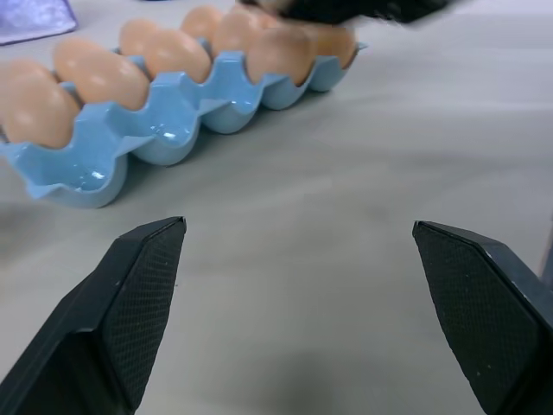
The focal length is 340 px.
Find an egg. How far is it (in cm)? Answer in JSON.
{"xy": [282, 51], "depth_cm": 22.7}
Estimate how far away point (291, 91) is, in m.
0.234
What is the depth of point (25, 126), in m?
0.186
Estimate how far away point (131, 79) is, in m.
0.216
